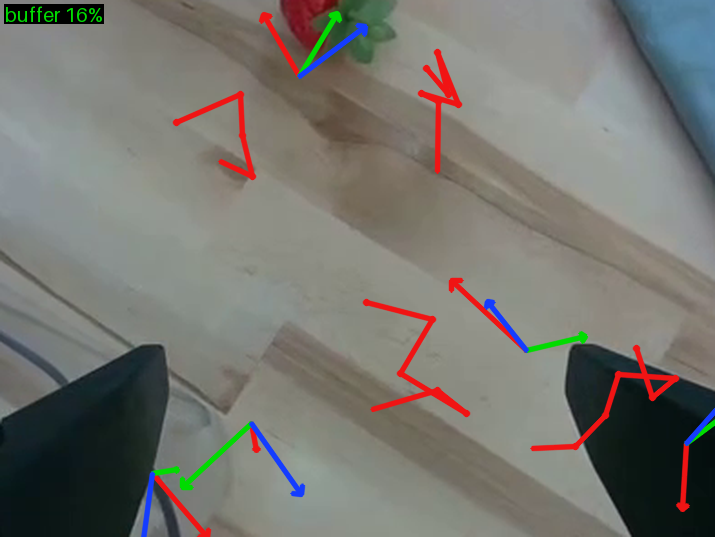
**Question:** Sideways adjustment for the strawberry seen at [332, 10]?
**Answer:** Left 1.0 centimeters.

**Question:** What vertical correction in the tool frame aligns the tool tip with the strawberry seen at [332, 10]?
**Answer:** Up 6.9 centimeters.

